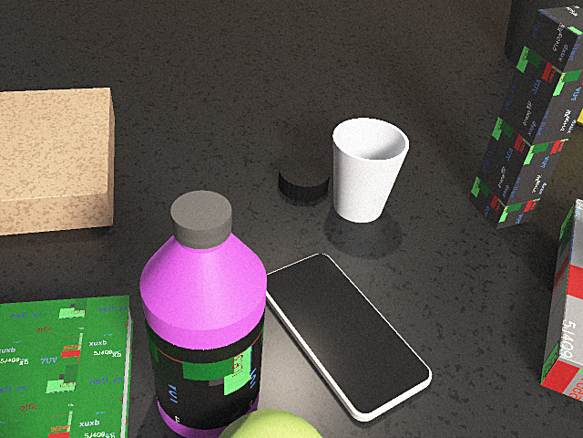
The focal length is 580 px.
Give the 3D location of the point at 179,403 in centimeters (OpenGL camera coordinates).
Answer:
(-6.7, -11.1, -35.2)

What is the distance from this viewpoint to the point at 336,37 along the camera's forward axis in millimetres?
831

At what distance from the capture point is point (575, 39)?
424mm

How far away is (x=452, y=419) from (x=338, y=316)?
0.358ft

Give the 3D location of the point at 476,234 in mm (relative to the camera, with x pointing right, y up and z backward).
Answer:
(174, -14, -545)

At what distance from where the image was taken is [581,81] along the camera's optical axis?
45.5 centimetres

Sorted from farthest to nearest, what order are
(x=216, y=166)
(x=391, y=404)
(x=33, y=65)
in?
1. (x=33, y=65)
2. (x=216, y=166)
3. (x=391, y=404)

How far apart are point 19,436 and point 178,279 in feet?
0.485

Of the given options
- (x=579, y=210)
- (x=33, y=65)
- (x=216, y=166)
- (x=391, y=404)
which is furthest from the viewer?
(x=33, y=65)

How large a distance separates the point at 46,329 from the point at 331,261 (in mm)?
226

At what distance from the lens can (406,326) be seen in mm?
459

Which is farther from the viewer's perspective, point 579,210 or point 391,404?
point 579,210

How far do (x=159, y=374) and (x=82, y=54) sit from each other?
1.749 ft

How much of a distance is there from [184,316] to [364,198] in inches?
10.28

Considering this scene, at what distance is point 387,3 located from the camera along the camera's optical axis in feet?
3.080

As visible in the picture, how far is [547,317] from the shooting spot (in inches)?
18.77

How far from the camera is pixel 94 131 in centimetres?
55.4

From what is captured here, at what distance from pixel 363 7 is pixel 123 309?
68.1cm

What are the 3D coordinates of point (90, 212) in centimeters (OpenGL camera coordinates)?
(-17.3, 0.6, -50.2)

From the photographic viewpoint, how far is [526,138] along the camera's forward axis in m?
0.489

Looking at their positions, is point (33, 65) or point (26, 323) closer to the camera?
point (26, 323)

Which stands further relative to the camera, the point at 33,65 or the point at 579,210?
the point at 33,65

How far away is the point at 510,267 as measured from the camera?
0.516 m
